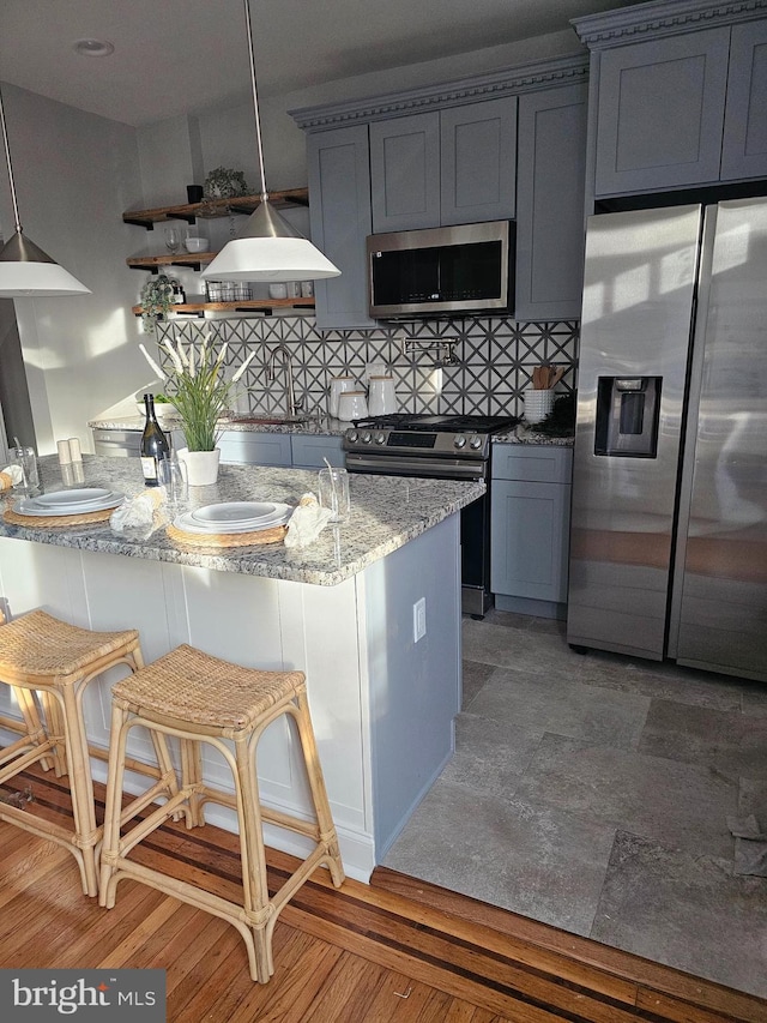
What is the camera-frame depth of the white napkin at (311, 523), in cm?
165.3
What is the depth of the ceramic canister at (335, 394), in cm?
432.0
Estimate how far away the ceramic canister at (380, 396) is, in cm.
417.6
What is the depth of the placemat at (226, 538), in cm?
171.4
